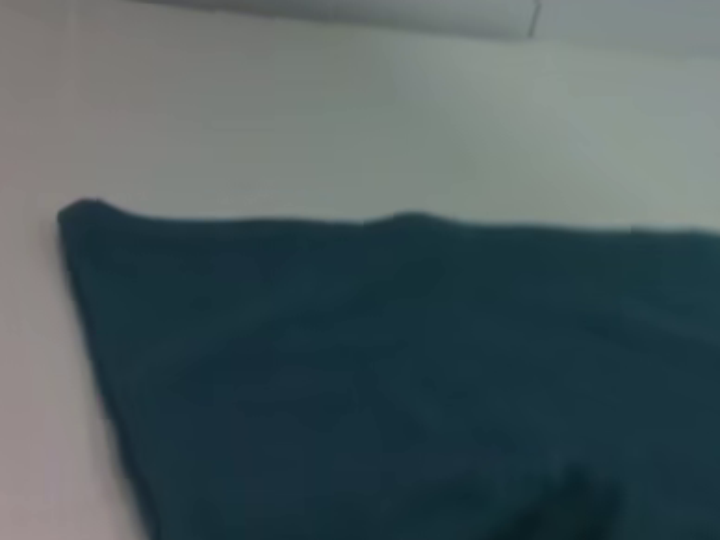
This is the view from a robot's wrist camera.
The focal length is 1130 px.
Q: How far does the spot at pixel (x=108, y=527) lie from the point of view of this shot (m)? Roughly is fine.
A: 0.36 m.
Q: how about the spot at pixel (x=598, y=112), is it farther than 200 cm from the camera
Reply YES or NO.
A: NO.
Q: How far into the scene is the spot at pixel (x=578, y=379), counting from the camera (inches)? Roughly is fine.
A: 19 in.
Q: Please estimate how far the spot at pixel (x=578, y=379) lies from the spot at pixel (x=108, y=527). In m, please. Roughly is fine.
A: 0.21 m.
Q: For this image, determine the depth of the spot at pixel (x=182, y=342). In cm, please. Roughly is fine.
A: 45 cm.
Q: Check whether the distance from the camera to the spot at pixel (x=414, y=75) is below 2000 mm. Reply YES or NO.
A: YES.
